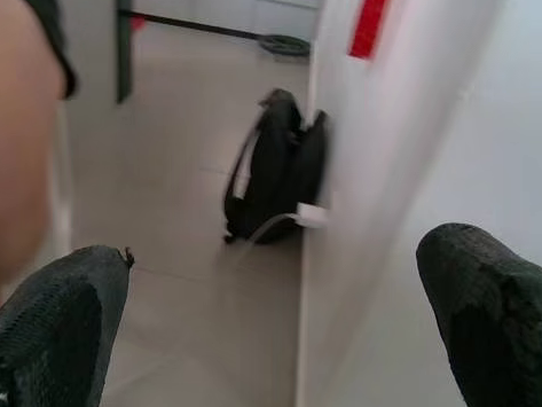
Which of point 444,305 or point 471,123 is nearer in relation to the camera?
point 444,305

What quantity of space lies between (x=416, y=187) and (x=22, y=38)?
391mm

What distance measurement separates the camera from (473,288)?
8.2cm

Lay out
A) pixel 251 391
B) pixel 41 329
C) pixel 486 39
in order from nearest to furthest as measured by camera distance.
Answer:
1. pixel 41 329
2. pixel 486 39
3. pixel 251 391

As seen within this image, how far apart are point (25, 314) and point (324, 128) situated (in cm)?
117.0

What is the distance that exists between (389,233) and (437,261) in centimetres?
46.8

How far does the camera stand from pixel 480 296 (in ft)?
0.26

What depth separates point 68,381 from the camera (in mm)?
68

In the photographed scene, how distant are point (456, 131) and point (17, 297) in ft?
1.44

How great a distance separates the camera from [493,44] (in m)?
0.40

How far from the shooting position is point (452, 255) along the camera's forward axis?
0.296 feet

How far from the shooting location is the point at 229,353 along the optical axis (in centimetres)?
97.8

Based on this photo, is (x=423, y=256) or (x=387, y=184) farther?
(x=387, y=184)

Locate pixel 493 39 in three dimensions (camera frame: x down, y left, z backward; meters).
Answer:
(-0.135, -0.182, -0.395)

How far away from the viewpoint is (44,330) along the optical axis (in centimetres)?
6.4

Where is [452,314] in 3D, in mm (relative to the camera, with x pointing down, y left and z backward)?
(21, -34, -89)

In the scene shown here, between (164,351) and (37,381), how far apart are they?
3.125 feet

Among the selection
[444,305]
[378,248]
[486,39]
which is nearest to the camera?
[444,305]

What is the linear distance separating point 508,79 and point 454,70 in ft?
0.16

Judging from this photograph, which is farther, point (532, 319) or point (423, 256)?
point (423, 256)

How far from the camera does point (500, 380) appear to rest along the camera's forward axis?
74 mm

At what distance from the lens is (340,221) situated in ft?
2.78

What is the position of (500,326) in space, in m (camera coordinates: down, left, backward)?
(0.019, -0.035, -0.074)
